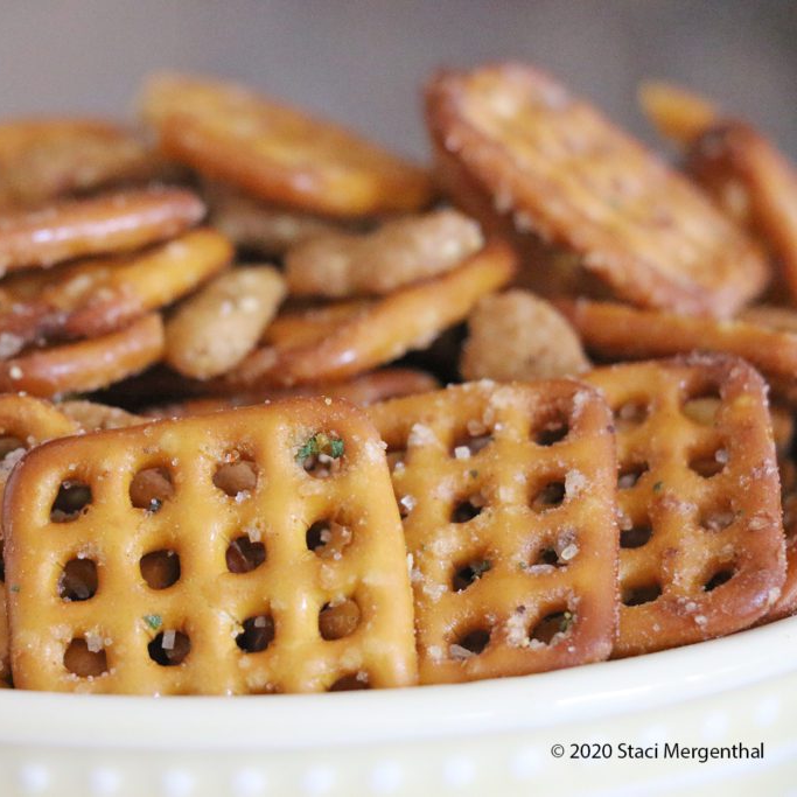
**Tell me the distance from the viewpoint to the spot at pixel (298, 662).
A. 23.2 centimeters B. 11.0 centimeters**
B.

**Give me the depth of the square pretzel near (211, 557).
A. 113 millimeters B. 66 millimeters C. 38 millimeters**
A.

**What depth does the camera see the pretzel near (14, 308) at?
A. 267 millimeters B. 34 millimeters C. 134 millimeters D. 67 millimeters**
C.

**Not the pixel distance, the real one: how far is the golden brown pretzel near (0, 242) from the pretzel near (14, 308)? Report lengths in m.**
0.005 meters.

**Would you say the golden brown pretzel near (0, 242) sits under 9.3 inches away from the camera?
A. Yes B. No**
A.

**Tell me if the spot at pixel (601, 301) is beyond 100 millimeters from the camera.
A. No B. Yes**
B.

